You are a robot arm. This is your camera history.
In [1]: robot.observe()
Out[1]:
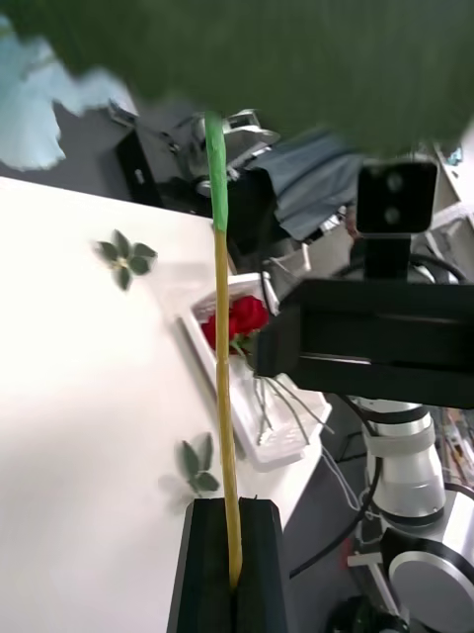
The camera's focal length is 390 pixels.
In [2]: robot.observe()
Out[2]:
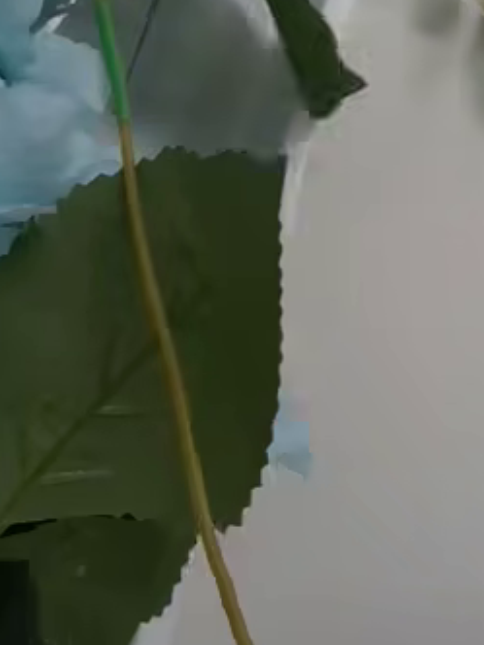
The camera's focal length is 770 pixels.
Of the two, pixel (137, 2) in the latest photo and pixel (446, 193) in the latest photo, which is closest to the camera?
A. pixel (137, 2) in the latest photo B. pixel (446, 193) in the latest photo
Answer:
A
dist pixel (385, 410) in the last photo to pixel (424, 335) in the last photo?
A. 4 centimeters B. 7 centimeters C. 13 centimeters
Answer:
A
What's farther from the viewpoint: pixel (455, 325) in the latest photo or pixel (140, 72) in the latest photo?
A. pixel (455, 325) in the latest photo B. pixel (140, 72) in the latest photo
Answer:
A
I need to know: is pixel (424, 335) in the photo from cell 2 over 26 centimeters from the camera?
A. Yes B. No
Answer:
A
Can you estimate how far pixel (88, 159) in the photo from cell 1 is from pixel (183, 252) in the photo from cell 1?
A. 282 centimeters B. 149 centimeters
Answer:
B
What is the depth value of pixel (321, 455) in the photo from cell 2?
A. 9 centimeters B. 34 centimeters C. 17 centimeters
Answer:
B
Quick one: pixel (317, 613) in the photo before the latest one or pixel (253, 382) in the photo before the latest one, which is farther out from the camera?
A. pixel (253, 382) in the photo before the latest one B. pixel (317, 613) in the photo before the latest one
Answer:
B
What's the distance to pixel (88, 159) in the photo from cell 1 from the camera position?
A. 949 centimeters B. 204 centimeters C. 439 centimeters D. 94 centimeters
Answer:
B
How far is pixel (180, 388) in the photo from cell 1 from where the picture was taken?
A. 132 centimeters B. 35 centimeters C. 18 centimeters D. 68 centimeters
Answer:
D
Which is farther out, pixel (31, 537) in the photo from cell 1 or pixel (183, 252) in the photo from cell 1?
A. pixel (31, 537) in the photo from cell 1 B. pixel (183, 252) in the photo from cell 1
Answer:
B
